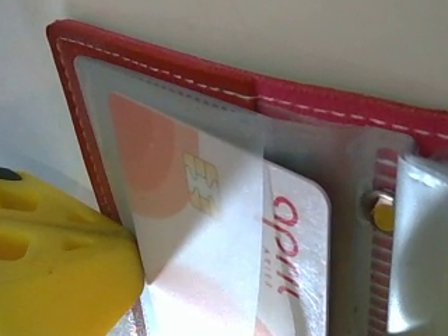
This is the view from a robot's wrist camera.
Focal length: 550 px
need distance the credit card at (x=291, y=262) to the spot at pixel (x=220, y=44)
Measure in mm. Answer: Around 37 mm.
Which object, the credit card at (x=291, y=262) or the spot at pixel (x=73, y=296), has more distance to the camera? Answer: The spot at pixel (x=73, y=296).
Give me the range from the camera to the spot at pixel (x=3, y=51). Measure in mm. Answer: Around 146 mm.
How far away does the spot at pixel (x=248, y=135) sit from the point where this was shot, in mm? Answer: Around 87 mm.
how far away is the spot at pixel (x=66, y=157) from the camera in this shot
Measure in mm. Answer: Around 147 mm.
